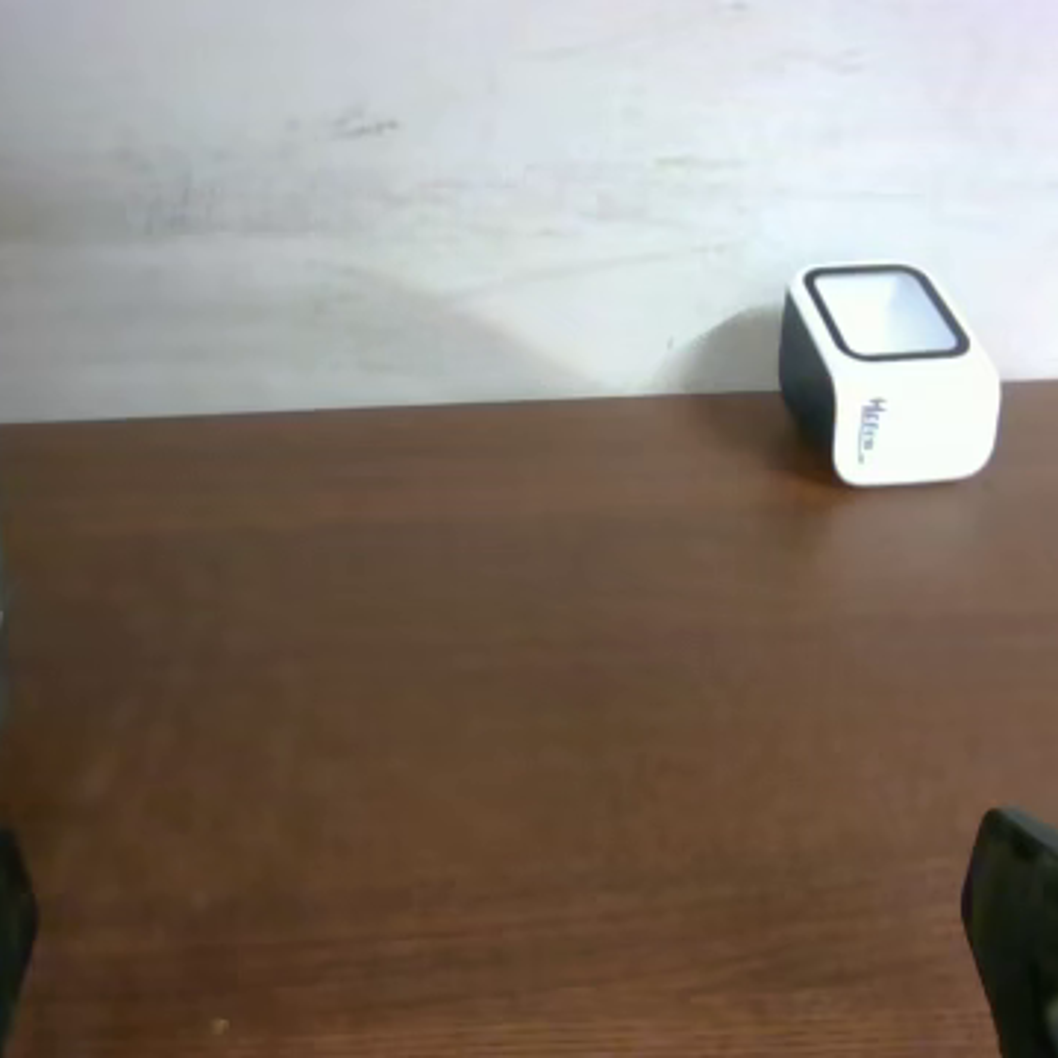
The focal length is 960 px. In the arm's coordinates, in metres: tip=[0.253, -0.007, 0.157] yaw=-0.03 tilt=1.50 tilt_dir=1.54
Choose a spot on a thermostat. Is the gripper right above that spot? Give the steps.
Thermostat: pixel (886, 368)
Spot straight below the gripper: below the picture
Error right in the picture ≈ 0.191 m
Error up in the picture ≈ 0.395 m
Picture right, in the arm's axes = (cos(yaw), sin(yaw)) = (cos(-0.03), sin(-0.03)) = (1.000, -0.030)
Picture up, in the arm's axes = (-sin(yaw), cos(yaw)) = (0.030, 1.000)
Move = error right · picture right + error up · picture up = 0.191 · (1.000, -0.030) + 0.395 · (0.030, 1.000) = (0.203, 0.389) m
Target = tip + move = (0.253, -0.007) + (0.203, 0.389) = (0.456, 0.382) m
Length of the move = √(0.203² + 0.389²) = 0.439 m
Lined up (within 0.02 m)? 0.439 ≥ 0.02, so no
